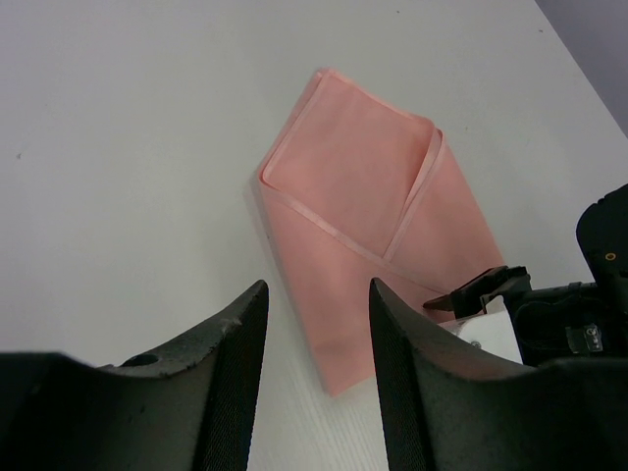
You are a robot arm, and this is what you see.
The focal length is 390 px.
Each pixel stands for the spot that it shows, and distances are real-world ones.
Operator: need distance the point at (292, 44) to the point at (607, 53)
Robot: 537 millimeters.
Operator: How much farther from the camera is the point at (121, 263) than the point at (420, 444)?
Robot: 259 millimeters.
Operator: Between the point at (235, 215) and the point at (583, 303), what's the distance?
Robot: 288 millimeters.
Operator: From where this photo was taken, how far away is the point at (583, 303)?
Robot: 241 millimeters.
Operator: How far is the point at (420, 444) to the point at (301, 290)?
Robot: 294 millimeters.
Operator: Distance of the point at (292, 44) from camera < 640 millimeters?
Robot: Yes.
